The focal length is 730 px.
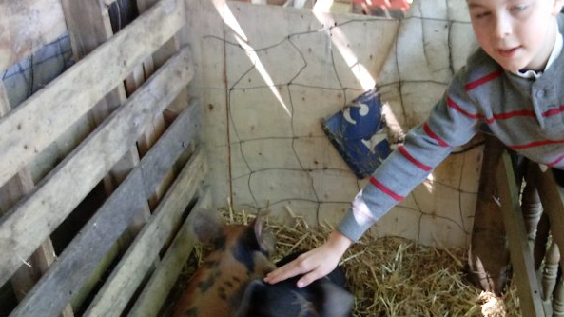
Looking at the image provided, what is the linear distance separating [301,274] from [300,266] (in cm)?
22

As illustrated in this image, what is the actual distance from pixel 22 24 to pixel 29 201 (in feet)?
1.86

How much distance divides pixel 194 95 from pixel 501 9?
2.09 m

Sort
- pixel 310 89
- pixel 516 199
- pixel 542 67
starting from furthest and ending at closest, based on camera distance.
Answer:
pixel 310 89, pixel 516 199, pixel 542 67

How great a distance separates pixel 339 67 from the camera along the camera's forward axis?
3636 millimetres

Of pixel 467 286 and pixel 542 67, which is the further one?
pixel 467 286

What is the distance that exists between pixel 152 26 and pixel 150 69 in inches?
12.8

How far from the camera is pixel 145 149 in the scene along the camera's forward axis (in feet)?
11.5

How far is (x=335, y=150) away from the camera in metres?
3.91

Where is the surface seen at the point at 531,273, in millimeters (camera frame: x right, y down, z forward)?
(973, 448, 2773)

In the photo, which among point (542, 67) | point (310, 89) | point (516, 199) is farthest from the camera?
point (310, 89)

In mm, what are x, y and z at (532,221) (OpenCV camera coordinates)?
(1059, 264, 3019)

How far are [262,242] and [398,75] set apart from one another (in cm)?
106

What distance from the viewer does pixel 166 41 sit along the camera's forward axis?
3513mm

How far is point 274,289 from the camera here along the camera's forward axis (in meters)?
3.11

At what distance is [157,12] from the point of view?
10.8ft

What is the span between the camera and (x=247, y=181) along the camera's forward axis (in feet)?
13.7

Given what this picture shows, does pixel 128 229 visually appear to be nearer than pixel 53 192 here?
No

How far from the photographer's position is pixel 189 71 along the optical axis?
12.4 feet

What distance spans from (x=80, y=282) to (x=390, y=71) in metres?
1.74

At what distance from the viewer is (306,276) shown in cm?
286

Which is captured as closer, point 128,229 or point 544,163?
point 544,163

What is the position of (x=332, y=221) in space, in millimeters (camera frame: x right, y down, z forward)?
(287, 357, 4153)
